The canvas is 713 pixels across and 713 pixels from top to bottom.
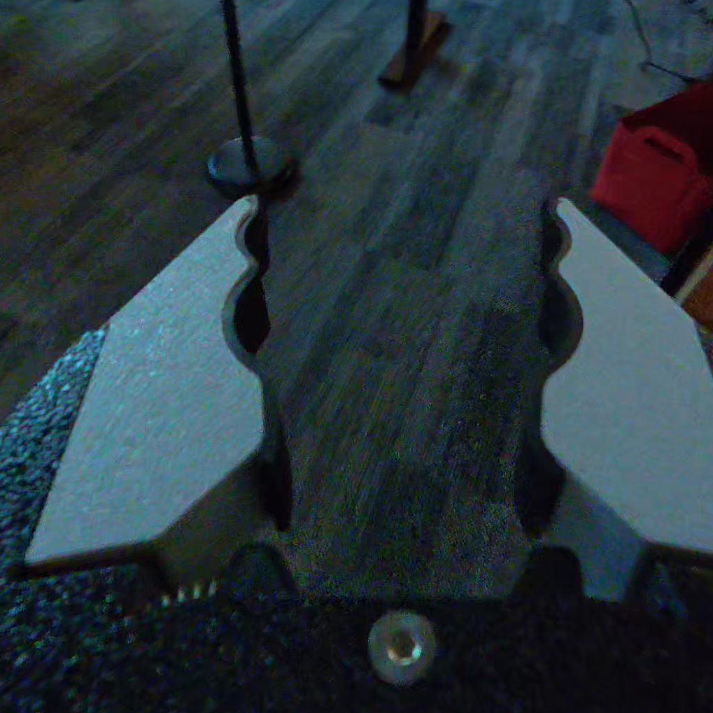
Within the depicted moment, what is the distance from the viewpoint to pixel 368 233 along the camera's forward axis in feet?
4.869

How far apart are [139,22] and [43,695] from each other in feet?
7.943

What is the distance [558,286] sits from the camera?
9.8 cm

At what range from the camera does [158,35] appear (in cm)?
192.4

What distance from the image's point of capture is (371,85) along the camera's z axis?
1.831 meters

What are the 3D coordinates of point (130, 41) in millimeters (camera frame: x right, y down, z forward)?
(-789, -1127, 1901)

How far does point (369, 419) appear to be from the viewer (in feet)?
4.006

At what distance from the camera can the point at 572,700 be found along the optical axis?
5.1 cm

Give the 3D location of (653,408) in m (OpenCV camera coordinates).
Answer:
(0.042, 0.006, 0.077)

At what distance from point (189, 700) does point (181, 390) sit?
1.60 inches

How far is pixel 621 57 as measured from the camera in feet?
6.517

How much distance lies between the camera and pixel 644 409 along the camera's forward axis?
7.7 cm

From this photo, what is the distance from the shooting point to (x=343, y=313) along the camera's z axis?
1.351 m

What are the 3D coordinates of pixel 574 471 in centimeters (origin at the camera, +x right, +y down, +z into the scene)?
(2.7, 1.3, 7.1)
